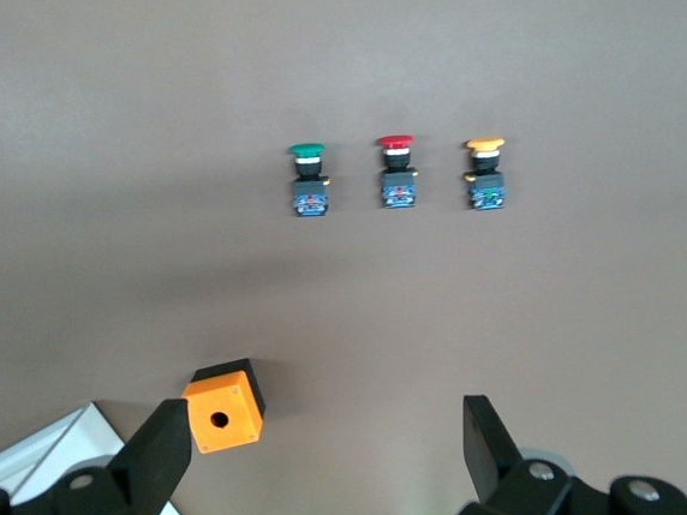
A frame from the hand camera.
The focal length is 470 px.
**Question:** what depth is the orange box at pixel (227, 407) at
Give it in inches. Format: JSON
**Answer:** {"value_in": 20.9}

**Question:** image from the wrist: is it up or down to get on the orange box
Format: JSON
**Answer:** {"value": "down"}

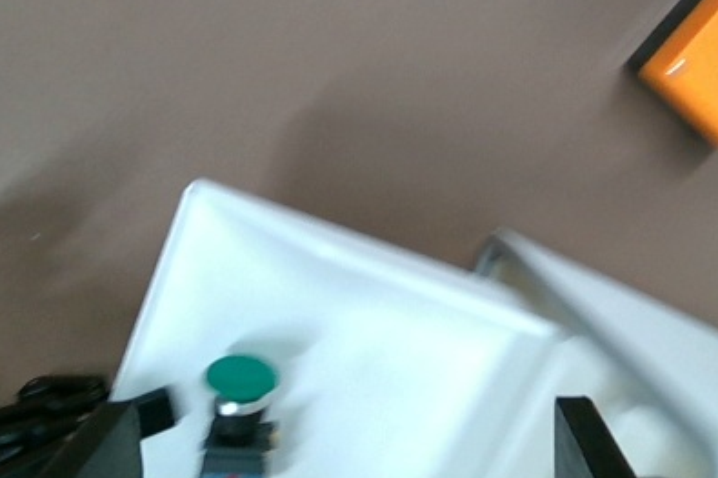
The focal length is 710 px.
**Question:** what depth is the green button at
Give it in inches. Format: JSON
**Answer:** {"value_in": 14.6}

